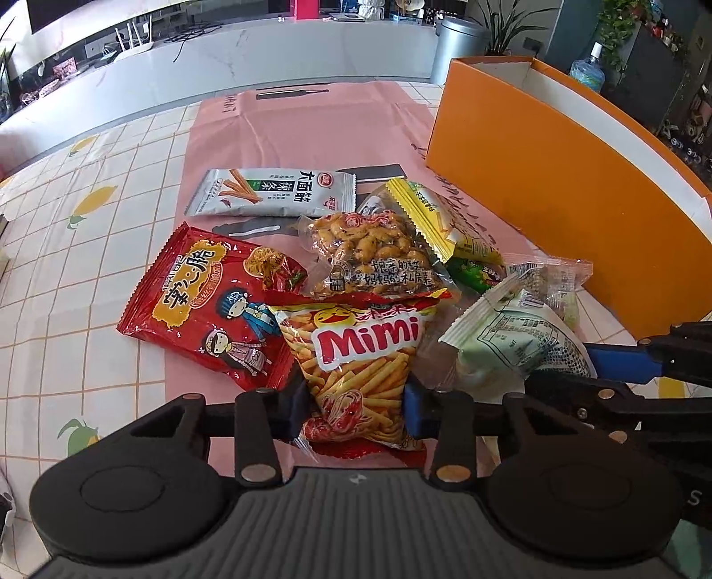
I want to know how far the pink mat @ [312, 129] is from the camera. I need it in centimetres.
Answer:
33.0 cm
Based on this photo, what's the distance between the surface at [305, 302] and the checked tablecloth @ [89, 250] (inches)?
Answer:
9.2 in
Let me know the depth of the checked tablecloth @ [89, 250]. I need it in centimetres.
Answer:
22.4 cm
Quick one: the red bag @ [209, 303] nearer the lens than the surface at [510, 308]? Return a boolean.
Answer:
false
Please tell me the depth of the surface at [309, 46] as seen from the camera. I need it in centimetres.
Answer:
123.1 cm
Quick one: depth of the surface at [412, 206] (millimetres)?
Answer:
201 mm
